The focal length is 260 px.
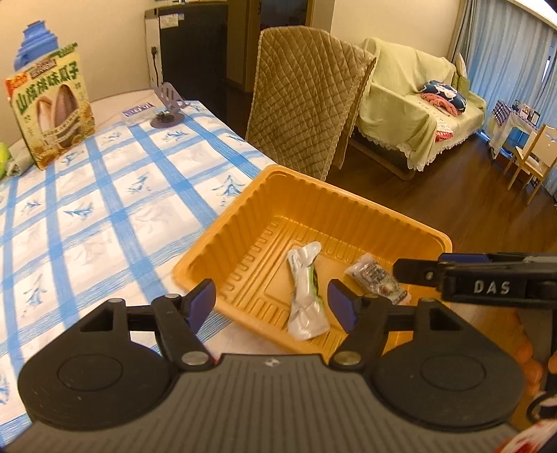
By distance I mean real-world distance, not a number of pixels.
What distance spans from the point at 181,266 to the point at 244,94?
2778 millimetres

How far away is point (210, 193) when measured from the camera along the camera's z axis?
1.306 ft

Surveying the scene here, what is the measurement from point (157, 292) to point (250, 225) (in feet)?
0.454

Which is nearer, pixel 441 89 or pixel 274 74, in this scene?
pixel 274 74

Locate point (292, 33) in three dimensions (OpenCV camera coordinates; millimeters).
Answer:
(71, -618, 696)

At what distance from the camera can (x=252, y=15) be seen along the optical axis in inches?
79.97

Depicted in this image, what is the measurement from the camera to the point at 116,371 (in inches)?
1.88

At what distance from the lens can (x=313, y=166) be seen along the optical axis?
2.899 ft

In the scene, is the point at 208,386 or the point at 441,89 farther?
the point at 441,89

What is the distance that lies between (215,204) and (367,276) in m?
0.235

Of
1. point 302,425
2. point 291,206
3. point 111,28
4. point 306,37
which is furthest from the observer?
point 111,28

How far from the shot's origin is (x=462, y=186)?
6.012ft

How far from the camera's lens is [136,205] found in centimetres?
36.6

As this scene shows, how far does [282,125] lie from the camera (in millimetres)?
904

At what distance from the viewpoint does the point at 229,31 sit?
2322 mm

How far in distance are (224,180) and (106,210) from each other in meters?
0.202

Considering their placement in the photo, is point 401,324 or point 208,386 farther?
point 401,324

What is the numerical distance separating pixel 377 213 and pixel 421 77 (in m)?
2.681

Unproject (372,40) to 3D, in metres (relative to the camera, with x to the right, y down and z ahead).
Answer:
(0.717, -1.277, 1.423)

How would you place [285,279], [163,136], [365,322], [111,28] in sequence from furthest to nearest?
[111,28]
[163,136]
[285,279]
[365,322]

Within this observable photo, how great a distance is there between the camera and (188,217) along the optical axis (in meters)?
0.359

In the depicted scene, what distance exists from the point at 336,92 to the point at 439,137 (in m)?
1.320

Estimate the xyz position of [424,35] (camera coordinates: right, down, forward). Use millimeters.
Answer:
(1765, -2136, 2023)
